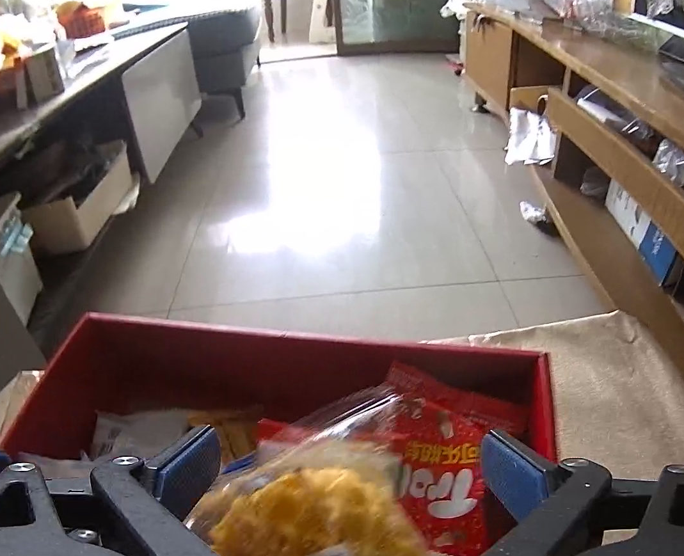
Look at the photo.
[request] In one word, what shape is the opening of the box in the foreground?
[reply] Rectangular
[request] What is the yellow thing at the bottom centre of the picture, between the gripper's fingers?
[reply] A clear bag of yellow snacks
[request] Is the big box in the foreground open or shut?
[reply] Open
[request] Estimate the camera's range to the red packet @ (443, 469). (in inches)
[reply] Around 7.8 inches.
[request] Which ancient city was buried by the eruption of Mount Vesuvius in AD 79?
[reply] The Roman city of Pompeii was buried by that eruption.
